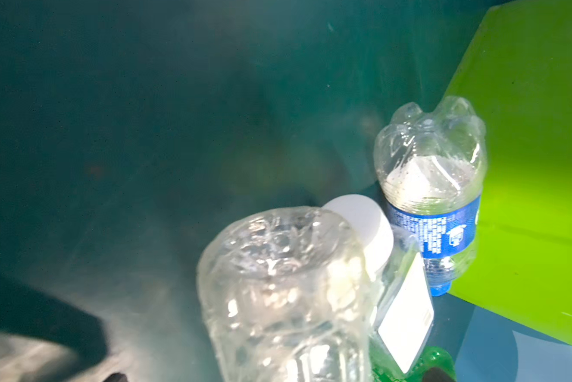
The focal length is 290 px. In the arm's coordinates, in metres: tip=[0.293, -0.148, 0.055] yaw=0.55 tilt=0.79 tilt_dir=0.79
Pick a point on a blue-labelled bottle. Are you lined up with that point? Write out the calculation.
Blue-labelled bottle: at (430, 152)
Spot straight below the gripper: (197, 318)
Gap right in the image ≈ 0.120 m
Gap up in the image ≈ 0.060 m
Image right, in the arm's axes = (cos(yaw), sin(yaw)) = (cos(0.55), sin(0.55)) = (0.853, 0.523)
Image up, in the arm's axes = (-sin(yaw), cos(yaw)) = (-0.523, 0.853)
Move = gap right × image right + gap up × image up = 0.120 × (0.853, 0.523) + 0.060 × (-0.523, 0.853) = (0.071, 0.114) m
Target = tip + move = (0.293, -0.148) + (0.071, 0.114) = (0.364, -0.034) m
Distance to move = √(0.071² + 0.114²) = 0.134 m
Lined up (within 0.02 m)? 0.134 ≥ 0.02, so no
